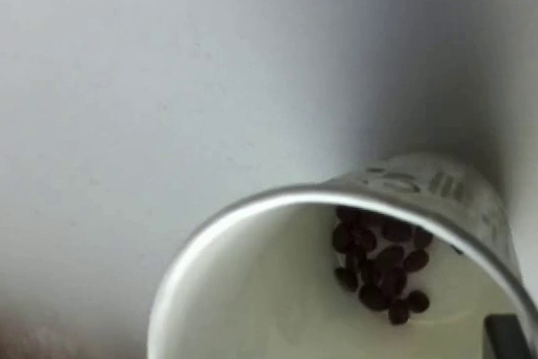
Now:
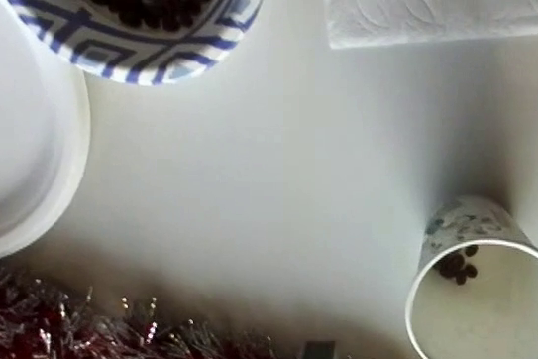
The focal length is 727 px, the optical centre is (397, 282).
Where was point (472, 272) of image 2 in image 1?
[420, 303]
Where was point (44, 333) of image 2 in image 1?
out of view
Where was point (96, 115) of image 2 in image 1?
out of view
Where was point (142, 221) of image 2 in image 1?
out of view
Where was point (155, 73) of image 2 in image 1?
out of view
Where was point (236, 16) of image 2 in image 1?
out of view
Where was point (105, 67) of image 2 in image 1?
out of view
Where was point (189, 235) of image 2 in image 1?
out of view
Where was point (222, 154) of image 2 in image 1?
out of view
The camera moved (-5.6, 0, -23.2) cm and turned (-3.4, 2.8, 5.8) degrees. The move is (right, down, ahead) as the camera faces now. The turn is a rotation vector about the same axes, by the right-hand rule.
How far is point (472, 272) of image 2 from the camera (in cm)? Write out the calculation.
Match in image 1: (420, 303)
Lens distortion: small
With the camera's turn undone = (420, 303) rotated by (3.4, -2.8, -5.8) degrees = (384, 259)
Disparity in x = 384 − 472 = -88 px
Pixels from centre = 384 − 397 = -13 px
Depth = (focal length × move right − pixels from centre × move ahead) / disparity = (727 × (-5.6) − (-13) × (-23.2)) / (-88) = (-4071.2 − 301.6) / (-88) = -4372.8 / (-88) = 49.7 cm
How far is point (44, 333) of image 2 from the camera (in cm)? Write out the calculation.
Match in image 1: out of view, so can't triangulate
Depth by eye ≈ 48.3 cm
